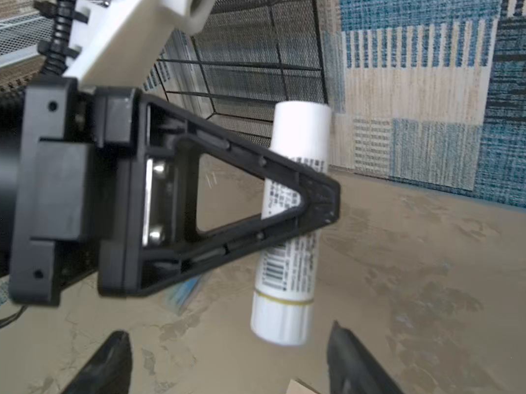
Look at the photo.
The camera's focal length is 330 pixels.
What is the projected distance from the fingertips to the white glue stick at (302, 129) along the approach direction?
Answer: Approximately 61 millimeters
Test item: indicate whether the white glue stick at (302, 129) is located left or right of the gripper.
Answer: Right
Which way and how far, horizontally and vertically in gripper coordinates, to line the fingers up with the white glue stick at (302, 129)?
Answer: Right by 30 millimeters, up by 40 millimeters
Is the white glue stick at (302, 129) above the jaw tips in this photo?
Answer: Yes
